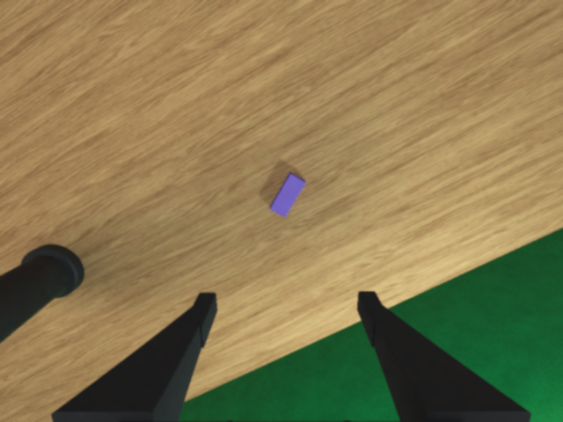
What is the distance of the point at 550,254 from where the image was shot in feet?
2.424

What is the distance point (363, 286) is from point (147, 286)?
37.2 centimetres

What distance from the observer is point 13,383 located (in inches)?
21.70

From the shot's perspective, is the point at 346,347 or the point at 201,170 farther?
the point at 346,347

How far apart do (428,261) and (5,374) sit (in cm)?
79.7

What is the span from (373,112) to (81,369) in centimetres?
68.2

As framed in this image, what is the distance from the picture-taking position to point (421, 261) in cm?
49.4

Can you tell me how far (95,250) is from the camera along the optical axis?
478 mm

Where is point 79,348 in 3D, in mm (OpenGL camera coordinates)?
(-368, -251, -532)

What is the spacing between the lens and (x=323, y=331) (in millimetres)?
531

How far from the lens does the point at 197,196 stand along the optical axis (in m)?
0.456

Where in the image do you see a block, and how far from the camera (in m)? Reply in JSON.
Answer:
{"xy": [287, 194], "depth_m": 0.439}

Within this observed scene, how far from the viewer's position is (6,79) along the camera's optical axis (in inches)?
15.91

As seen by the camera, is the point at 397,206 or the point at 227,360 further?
the point at 227,360

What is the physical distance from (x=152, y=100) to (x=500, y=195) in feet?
1.808

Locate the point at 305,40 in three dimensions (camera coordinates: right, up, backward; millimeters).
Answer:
(33, 233, -397)

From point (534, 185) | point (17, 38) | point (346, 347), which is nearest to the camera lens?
point (17, 38)

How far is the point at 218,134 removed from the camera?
0.430m
